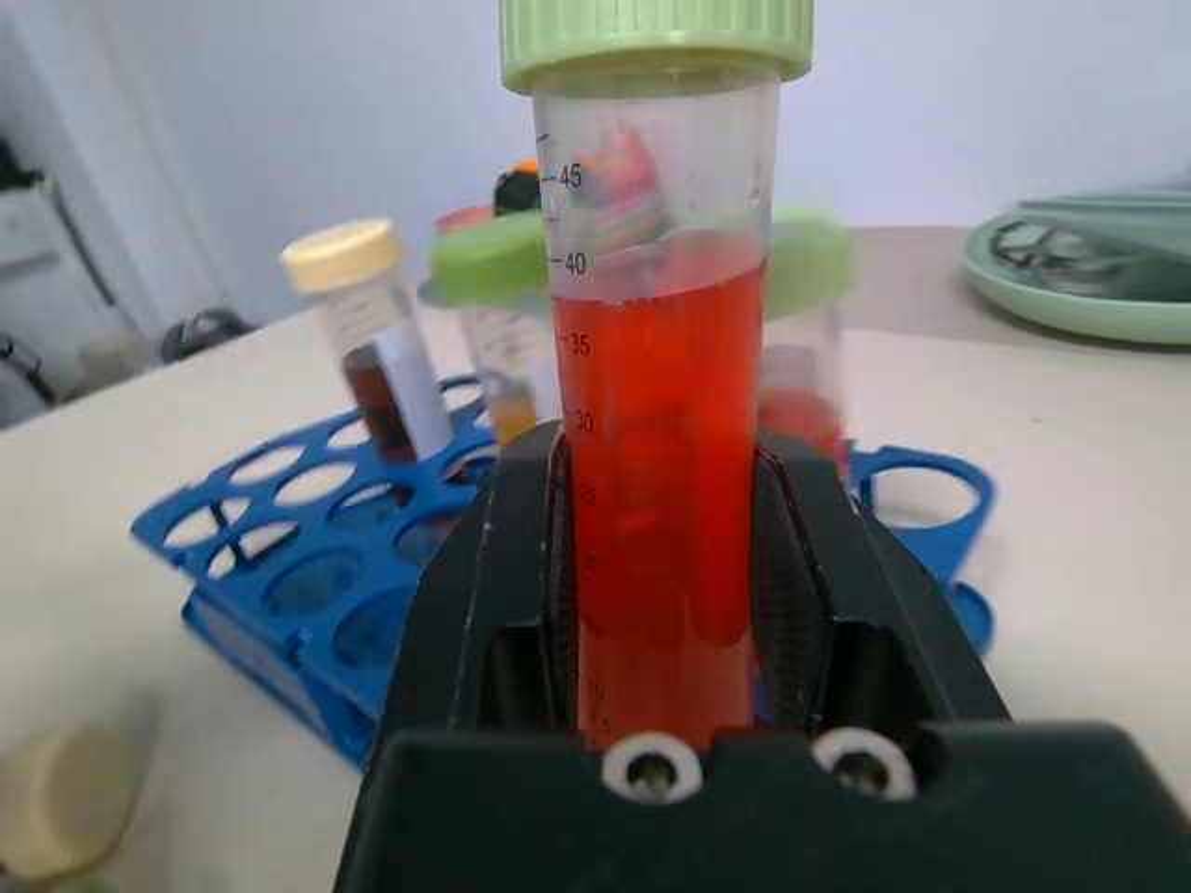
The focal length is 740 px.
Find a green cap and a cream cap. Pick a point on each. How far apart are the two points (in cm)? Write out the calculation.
Green cap: pixel (544, 32), depth ≈ 6.7 cm
Cream cap: pixel (345, 255), depth ≈ 20.9 cm
Offset in the image plane ≈ 6.8 cm
Depth offset = 20.9 - 6.7 = 14.2 cm
Total distance = √(offset in the image plane² + depth offset²) = √(6.8² + 14.2²) = 15.7 cm
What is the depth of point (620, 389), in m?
0.083
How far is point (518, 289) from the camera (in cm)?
16.7
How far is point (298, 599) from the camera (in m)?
0.192
